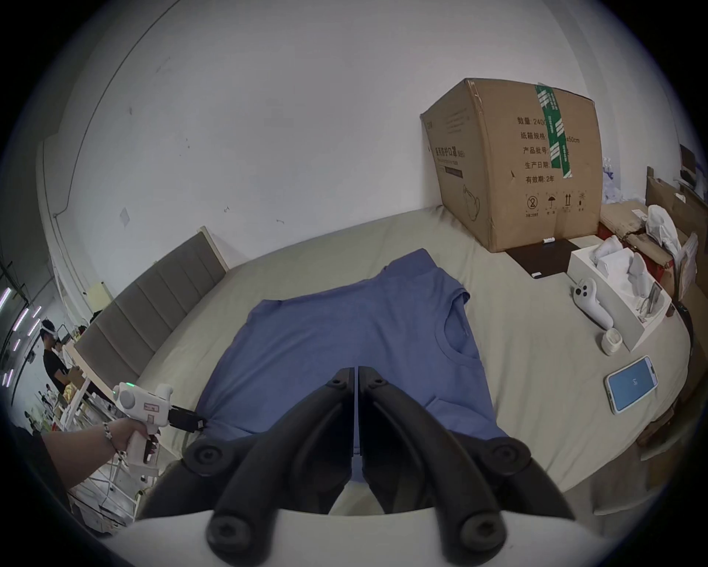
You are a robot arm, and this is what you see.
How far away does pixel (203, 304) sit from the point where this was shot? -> 97.9 centimetres
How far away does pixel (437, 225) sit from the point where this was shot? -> 80.1 centimetres
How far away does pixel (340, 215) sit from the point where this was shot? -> 113.7 centimetres
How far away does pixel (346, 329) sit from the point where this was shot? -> 47.5 centimetres
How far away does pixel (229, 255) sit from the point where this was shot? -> 134.6 centimetres
